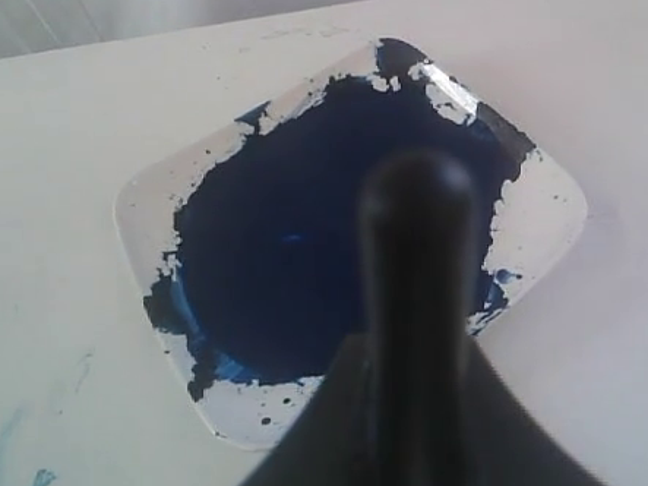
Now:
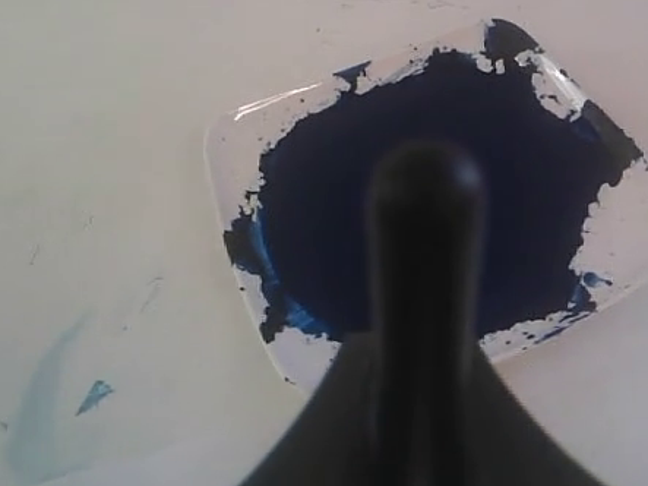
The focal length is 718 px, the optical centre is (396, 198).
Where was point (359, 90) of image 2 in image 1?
[262, 130]
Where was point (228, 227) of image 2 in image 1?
[148, 292]
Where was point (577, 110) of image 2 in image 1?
[471, 113]
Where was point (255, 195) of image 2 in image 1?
[172, 255]
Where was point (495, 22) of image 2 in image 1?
[383, 42]
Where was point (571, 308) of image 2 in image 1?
[487, 307]
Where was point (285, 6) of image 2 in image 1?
[184, 60]
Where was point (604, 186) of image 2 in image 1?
[506, 183]
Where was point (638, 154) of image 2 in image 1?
[531, 146]
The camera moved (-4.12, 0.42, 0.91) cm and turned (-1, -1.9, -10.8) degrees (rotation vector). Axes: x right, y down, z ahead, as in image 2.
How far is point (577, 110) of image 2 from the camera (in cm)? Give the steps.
Same point in image 1: (471, 113)
Lens distortion: small
Corrected for the turn = (471, 113) rotated by (1, 1.9, 10.8) degrees = (511, 118)
Shift in x = 511 − 577 = -66 px
Pixels from centre = 511 − 396 = 115 px
Depth = (focal length × move right − pixels from centre × move ahead) / shift = (718 × (-4.12) − 115 × 0.91) / (-66) = (-2958.16 − 104.65) / (-66) = -3062.81 / (-66) = 46.4 cm
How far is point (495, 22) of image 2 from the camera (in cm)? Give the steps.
Same point in image 1: (383, 42)
Lens distortion: small
Corrected for the turn = (383, 42) rotated by (1, 1.9, 10.8) degrees = (437, 31)
Shift in x = 437 − 495 = -58 px
Pixels from centre = 437 − 396 = 41 px
Depth = (focal length × move right − pixels from centre × move ahead) / shift = (718 × (-4.12) − 41 × 0.91) / (-58) = (-2958.16 − 37.31) / (-58) = -2995.47 / (-58) = 51.6 cm
